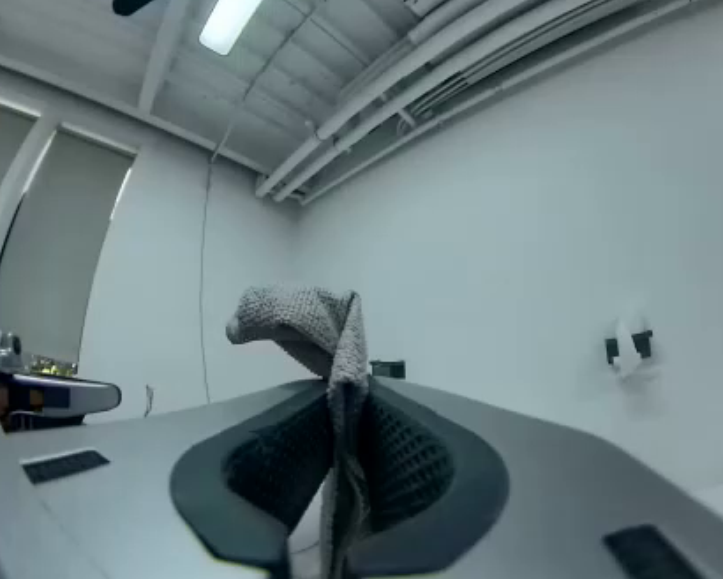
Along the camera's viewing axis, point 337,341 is 0.1 metres out.
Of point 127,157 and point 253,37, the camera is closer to point 253,37.
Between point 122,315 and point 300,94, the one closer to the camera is point 122,315.
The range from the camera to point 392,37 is 1.4 metres.
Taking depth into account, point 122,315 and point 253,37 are 2.2 metres apart.
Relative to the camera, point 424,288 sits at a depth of 1.6 metres.
